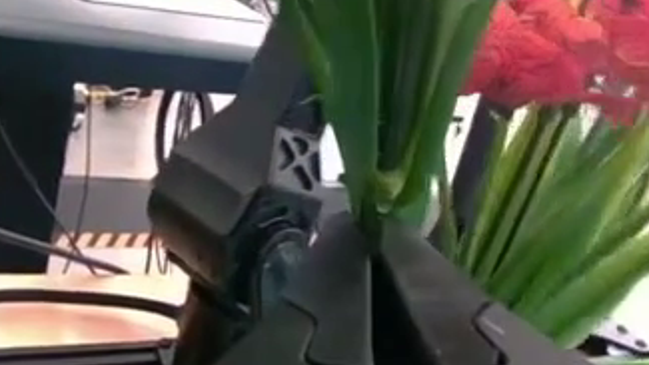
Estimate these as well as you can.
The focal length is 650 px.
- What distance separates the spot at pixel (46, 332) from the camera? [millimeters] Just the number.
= 397
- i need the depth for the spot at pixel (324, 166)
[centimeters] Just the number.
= 34.2
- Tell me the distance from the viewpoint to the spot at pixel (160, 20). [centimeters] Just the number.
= 72.5
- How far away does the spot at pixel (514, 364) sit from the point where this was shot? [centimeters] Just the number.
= 6.2
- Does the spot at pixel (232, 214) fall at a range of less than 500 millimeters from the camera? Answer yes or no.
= yes
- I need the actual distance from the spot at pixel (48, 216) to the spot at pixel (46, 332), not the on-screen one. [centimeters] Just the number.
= 27.5
